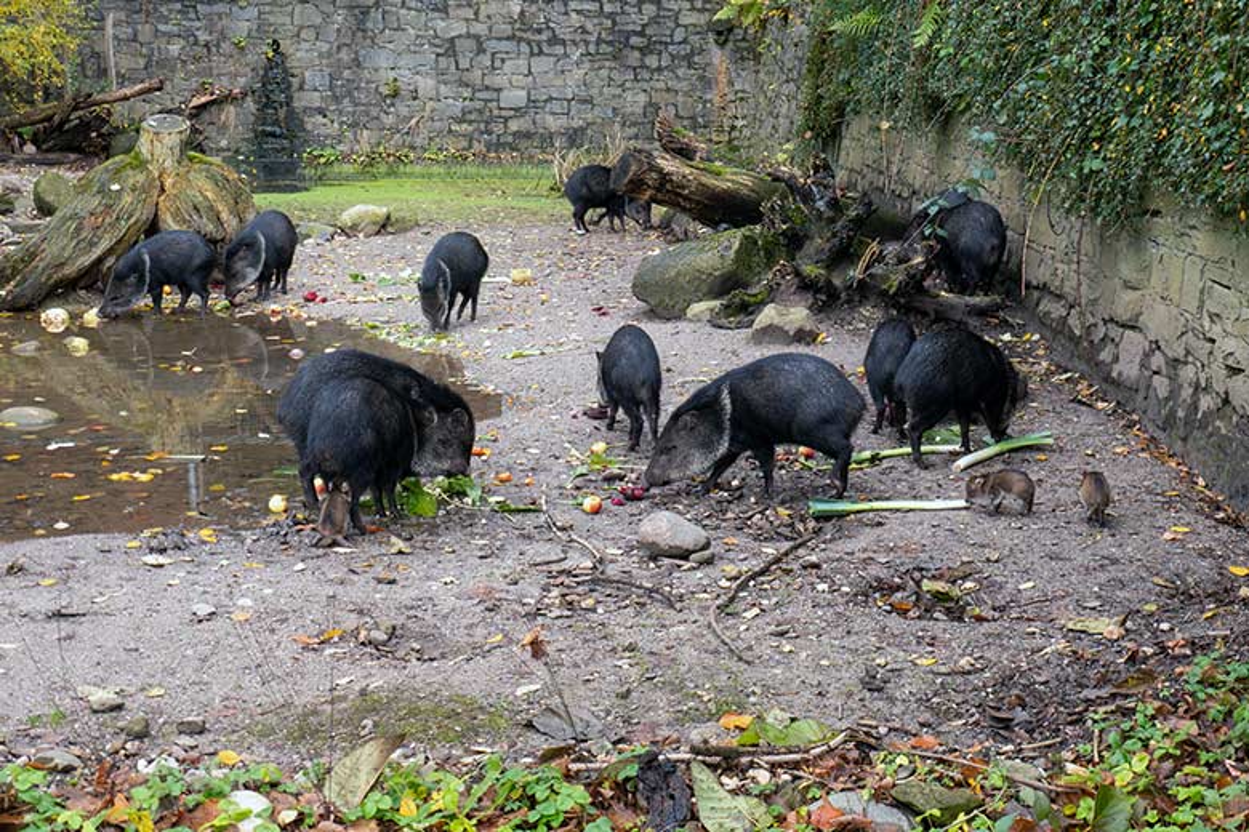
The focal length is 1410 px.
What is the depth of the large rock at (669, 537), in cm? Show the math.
Endpoints: (637, 534), (710, 539)
True span ≈ 28.8 cm
Apparent span = √((710 − 637)² + (539 − 534)²) = 73 px
Distance = focal length × true span ÷ apparent span = 1410 × 28.8 ÷ 73 = 556.3 cm
